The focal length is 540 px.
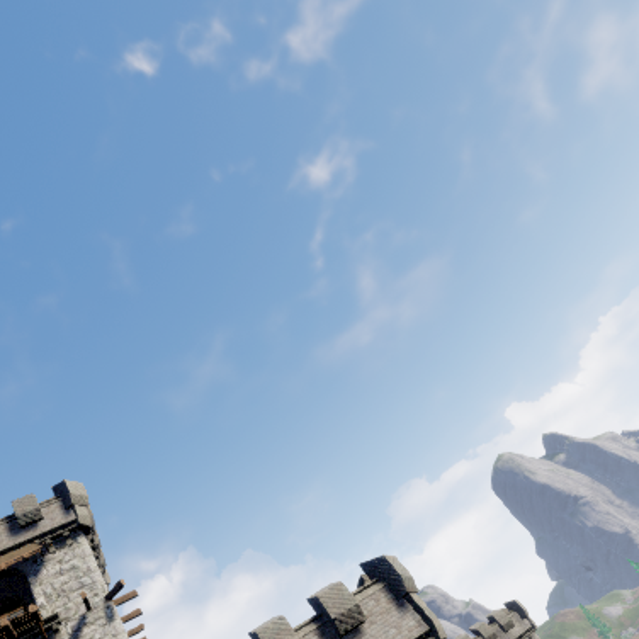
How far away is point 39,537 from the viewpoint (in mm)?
27588

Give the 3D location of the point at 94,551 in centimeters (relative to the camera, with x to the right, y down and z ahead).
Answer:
(-1410, 1477, 3069)

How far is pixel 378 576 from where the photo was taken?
23.5 m

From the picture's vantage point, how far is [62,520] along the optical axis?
28570 millimetres

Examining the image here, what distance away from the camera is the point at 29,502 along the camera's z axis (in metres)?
28.7

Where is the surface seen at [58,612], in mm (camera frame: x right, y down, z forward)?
(-13547, 15433, 24853)

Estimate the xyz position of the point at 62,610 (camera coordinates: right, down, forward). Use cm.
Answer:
(-1340, 1538, 2494)

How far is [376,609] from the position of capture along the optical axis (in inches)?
876

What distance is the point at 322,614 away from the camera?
21.7 m

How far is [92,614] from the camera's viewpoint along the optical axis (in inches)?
988

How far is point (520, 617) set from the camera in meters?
55.9

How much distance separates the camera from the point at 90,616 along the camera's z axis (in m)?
25.0

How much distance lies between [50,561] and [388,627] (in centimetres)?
1856
